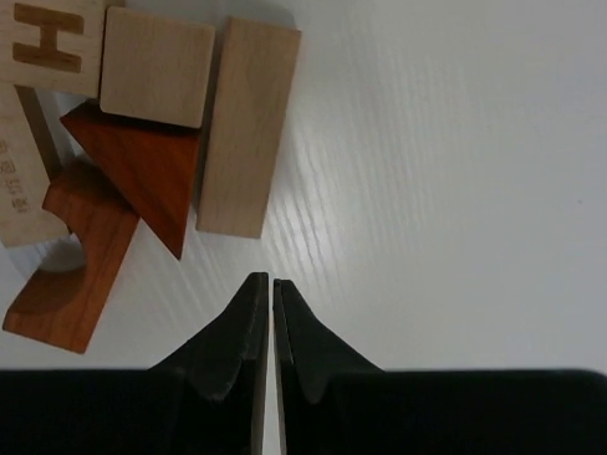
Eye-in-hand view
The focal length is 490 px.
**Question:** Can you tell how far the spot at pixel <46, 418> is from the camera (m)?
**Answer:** 0.031 meters

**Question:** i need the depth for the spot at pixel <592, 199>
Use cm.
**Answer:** 21.3 centimeters

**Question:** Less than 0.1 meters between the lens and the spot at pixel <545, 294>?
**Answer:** nope

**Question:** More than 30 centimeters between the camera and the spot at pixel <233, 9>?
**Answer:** nope

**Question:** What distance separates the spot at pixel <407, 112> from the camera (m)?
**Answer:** 0.185 meters

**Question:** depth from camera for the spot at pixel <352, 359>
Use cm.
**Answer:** 8.4 centimeters

